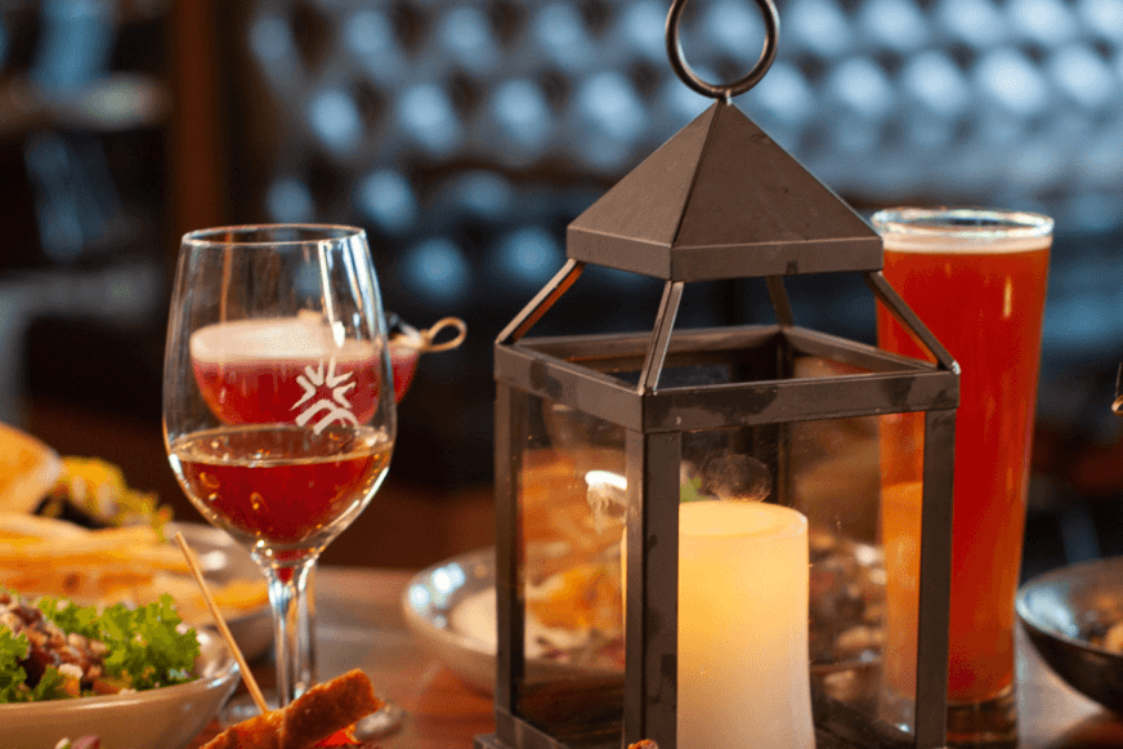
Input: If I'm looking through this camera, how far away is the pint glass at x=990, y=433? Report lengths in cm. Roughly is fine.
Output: 102 centimetres
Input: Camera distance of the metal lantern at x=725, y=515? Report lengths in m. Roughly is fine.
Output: 0.90 metres
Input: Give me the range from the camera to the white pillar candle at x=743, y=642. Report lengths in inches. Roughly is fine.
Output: 36 inches
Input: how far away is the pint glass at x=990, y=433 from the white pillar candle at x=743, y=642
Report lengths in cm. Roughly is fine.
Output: 17 centimetres
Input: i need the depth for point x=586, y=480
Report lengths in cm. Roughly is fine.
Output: 93 centimetres
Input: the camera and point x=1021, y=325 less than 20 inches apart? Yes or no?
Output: no
